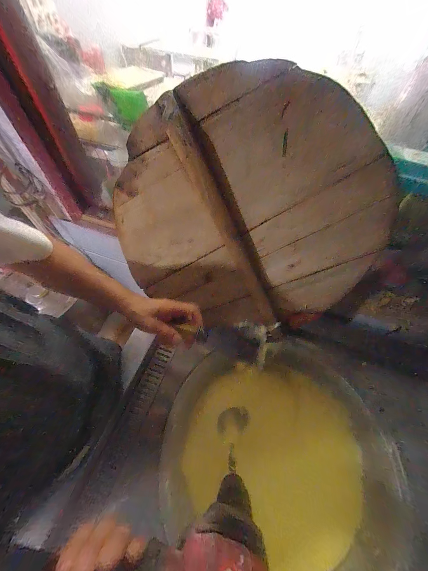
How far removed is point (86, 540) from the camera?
0.620 ft

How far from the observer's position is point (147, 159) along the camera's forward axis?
0.35 meters

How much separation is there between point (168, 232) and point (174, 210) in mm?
54

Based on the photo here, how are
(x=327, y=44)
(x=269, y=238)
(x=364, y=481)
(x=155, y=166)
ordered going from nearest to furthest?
1. (x=327, y=44)
2. (x=155, y=166)
3. (x=269, y=238)
4. (x=364, y=481)

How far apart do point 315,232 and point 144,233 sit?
1.156ft

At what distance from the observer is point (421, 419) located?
52.3 centimetres

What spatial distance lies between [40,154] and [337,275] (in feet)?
2.50

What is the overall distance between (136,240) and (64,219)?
399 mm

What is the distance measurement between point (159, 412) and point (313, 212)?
1.870 ft

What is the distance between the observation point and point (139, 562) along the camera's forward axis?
190 mm

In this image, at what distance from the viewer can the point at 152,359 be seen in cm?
57.0

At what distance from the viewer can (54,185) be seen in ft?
1.89

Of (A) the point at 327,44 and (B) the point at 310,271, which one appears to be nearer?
(A) the point at 327,44

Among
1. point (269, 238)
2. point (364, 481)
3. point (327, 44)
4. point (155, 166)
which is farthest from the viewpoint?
point (364, 481)

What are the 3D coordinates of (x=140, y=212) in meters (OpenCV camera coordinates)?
(-0.152, -0.151, 0.432)

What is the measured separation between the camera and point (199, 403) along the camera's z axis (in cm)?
55.3

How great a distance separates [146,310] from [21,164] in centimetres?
56.8

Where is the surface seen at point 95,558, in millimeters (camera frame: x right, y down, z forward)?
(-100, 231, 178)

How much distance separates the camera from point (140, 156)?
0.35m

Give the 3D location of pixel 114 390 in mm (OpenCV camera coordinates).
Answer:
(-219, 231, 462)

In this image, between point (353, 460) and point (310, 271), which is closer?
point (310, 271)

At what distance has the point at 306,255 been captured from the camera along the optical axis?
0.43 metres
